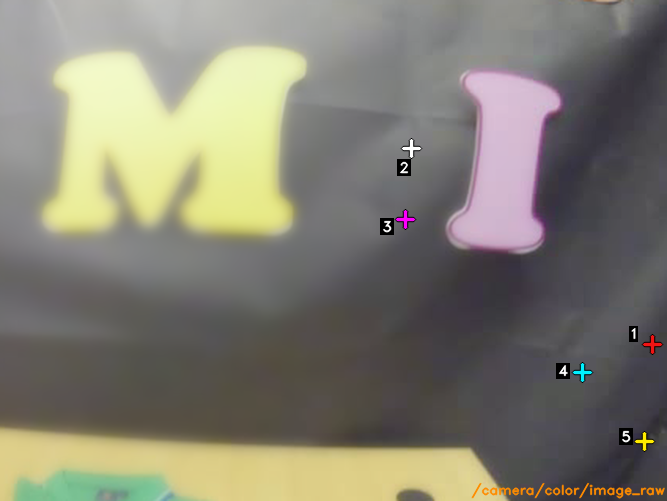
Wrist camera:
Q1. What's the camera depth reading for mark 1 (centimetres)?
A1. 75.4 cm or so.

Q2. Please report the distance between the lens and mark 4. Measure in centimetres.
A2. Its depth is about 75.1 cm.

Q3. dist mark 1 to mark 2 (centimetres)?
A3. About 55.5 cm apart.

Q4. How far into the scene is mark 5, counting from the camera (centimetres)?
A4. Its depth is about 77.1 cm.

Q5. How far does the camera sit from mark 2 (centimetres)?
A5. 69.6 cm from the camera.

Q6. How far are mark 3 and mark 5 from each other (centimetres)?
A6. approx 66.0 cm

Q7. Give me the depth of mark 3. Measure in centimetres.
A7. Depth: 69.5 cm.

